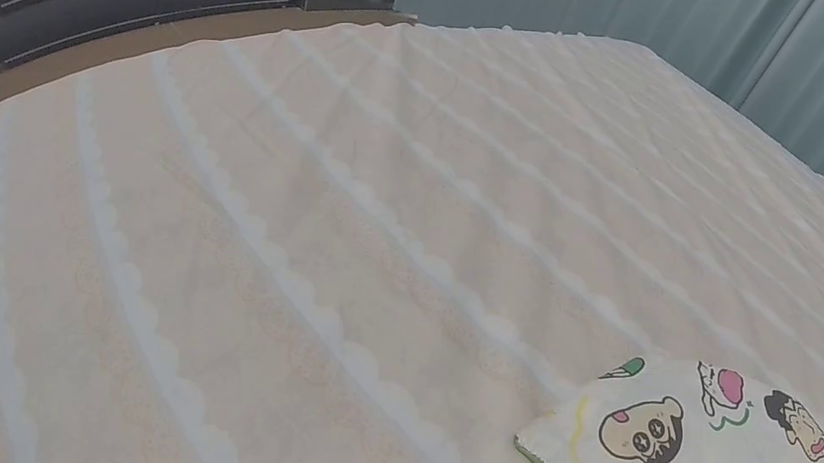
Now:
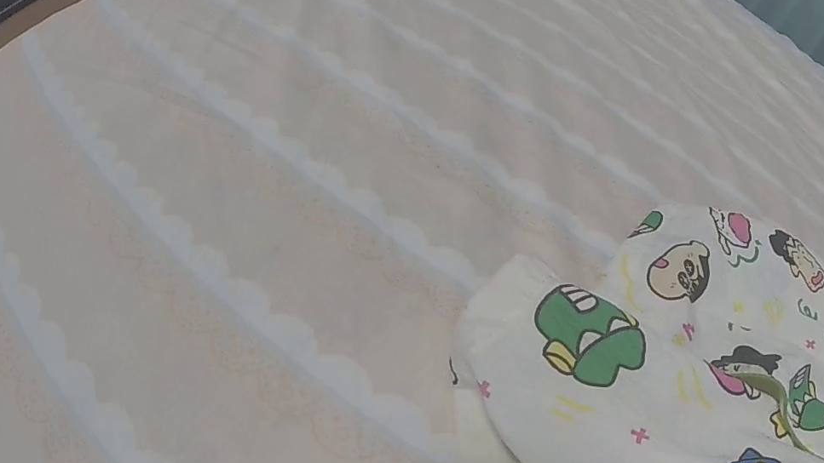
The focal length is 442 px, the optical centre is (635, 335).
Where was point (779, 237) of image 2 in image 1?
[776, 399]
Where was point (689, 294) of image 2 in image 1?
[651, 457]
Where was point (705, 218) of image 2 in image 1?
[690, 373]
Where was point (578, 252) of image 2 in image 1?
[537, 402]
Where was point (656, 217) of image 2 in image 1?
[637, 363]
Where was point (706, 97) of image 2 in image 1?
[725, 237]
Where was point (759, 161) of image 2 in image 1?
[773, 307]
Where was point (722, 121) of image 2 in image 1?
[738, 263]
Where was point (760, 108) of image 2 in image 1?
[783, 249]
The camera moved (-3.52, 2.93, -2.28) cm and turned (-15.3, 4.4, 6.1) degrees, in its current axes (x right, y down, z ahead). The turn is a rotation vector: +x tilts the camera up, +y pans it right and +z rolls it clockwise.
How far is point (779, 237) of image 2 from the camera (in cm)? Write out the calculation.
Same point in image 1: (776, 399)
Lens distortion: small
Corrected for the turn = (776, 399) rotated by (15.3, -4.4, -6.1) degrees = (739, 267)
Shift in x = 739 - 779 = -40 px
Pixels from centre = 739 - 635 = 104 px
Depth = (focal length * move right - pixels from centre * move ahead) / shift = (442 * (-3.52) - 104 * (-2.28)) / (-40) = (-1555.84 - (-237.12)) / (-40) = -1318.72 / (-40) = 33.0 cm
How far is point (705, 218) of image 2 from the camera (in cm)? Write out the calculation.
Same point in image 1: (690, 373)
Lens distortion: small
Corrected for the turn = (690, 373) rotated by (15.3, -4.4, -6.1) degrees = (654, 250)
Shift in x = 654 - 705 = -51 px
Pixels from centre = 654 - 635 = 19 px
Depth = (focal length * move right - pixels from centre * move ahead) / shift = (442 * (-3.52) - 19 * (-2.28)) / (-51) = (-1555.84 - (-43.32)) / (-51) = -1512.52 / (-51) = 29.7 cm
